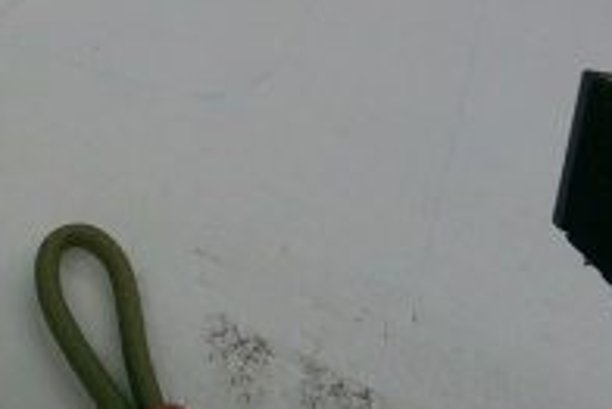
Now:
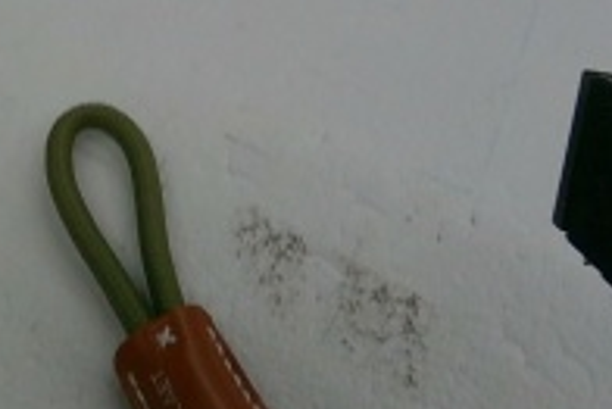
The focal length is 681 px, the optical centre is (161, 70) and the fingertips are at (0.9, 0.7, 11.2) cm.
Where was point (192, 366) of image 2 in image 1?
out of view
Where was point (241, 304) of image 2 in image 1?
[216, 404]
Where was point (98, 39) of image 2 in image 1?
[78, 164]
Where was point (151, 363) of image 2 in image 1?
out of view
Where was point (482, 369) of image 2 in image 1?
out of view
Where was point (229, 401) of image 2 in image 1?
out of view
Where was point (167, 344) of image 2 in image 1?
out of view
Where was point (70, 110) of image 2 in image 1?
[56, 230]
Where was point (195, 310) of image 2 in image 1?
out of view
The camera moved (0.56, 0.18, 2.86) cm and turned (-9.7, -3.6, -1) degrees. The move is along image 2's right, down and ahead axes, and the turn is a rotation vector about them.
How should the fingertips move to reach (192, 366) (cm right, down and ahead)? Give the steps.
In image 1: out of view, so can't triangulate
Depth by eye ≈ 14.1 cm
Right of the camera = (x - centre x) · depth / focal length = (192 - 161) · 14.1 / 681 = 0.6 cm
Down from the camera = (y - centre y) · depth / focal length = (366 - 70) · 14.1 / 681 = 6.1 cm
Offset = (right, down, depth) - fingertips = (0.6, 6.1, 14.1) - (0.9, 0.7, 11.2) = (-0.3, 5.4, 2.9) cm
Would the fingertips close on that exact spot? no
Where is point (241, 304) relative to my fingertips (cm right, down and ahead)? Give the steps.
In image 1: (216, 404)
Lens distortion: small
With the camera's turn undone = (216, 404) rotated by (9.7, 3.6, 1) degrees = (250, 274)
Shift in y = 274 - 304 = -30 px
Pixels from centre = 274 - 70 = 204 px
Depth = (focal length · move down - pixels from centre · move ahead) / shift = (681 · 0.18 - 204 · 2.86) / (-30) = (122.58 - 583.44) / (-30) = -460.86 / (-30) = 15.4 cm
Right of the camera = (x - centre x) · depth / focal length = (241 - 161) · 15.4 / 681 = 1.8 cm
Down from the camera = (y - centre y) · depth / focal length = (304 - 70) · 15.4 / 681 = 5.3 cm
Offset = (right, down, depth) - fingertips = (1.8, 5.3, 15.4) - (0.9, 0.7, 11.2) = (0.9, 4.6, 4.2) cm
Would the fingertips close on that exact spot? no
